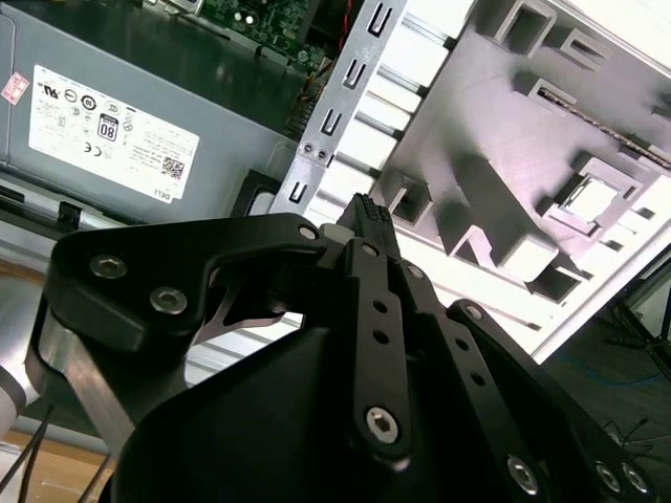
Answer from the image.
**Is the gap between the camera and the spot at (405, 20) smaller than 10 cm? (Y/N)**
N

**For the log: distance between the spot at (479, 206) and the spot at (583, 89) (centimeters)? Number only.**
12.7

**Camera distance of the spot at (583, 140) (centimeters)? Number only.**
34.5

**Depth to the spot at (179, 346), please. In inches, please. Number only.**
2.9

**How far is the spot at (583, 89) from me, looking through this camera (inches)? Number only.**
12.7

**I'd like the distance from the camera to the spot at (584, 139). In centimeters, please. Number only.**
34.5

